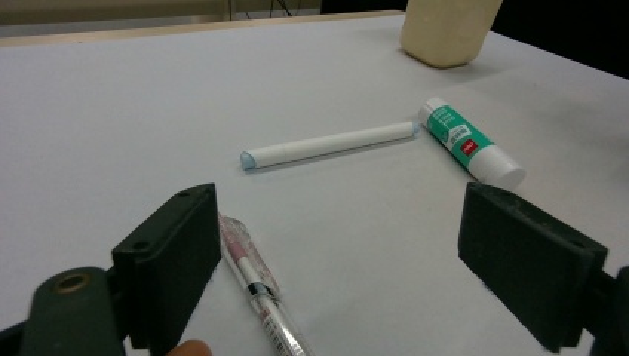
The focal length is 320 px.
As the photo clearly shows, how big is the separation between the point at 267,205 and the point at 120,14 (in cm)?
159.9

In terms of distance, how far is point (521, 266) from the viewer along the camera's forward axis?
2.93 inches

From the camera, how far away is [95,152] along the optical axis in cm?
21.1

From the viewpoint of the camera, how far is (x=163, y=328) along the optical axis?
0.066 meters

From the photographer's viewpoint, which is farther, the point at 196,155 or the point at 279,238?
the point at 196,155

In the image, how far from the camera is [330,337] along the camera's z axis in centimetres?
13.9

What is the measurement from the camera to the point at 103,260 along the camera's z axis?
15.3 centimetres

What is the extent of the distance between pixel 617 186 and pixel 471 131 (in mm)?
128

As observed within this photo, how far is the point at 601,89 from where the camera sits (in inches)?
15.95

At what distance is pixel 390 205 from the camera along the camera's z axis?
20.5cm

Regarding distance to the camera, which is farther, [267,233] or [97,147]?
[97,147]

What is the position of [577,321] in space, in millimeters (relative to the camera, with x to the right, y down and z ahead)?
(53, 29, 65)

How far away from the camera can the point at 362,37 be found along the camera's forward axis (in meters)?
0.454

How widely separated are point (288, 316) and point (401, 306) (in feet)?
0.178

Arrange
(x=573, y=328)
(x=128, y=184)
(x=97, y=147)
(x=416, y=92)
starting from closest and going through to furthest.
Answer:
(x=573, y=328) → (x=128, y=184) → (x=97, y=147) → (x=416, y=92)

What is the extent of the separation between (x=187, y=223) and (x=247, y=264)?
0.086 meters

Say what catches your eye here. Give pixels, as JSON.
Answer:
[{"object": "clear pen", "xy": [255, 285]}]

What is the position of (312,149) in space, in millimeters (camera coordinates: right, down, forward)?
(-2, -21, 227)
